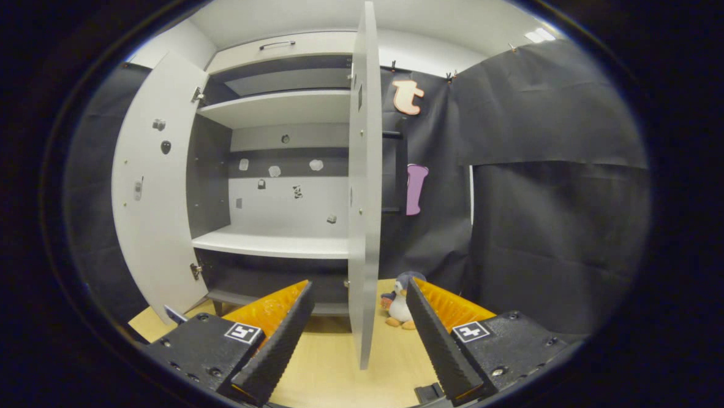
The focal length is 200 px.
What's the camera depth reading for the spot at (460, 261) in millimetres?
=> around 1066mm
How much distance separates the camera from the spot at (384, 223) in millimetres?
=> around 1046mm
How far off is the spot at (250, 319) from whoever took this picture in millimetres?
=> around 78mm
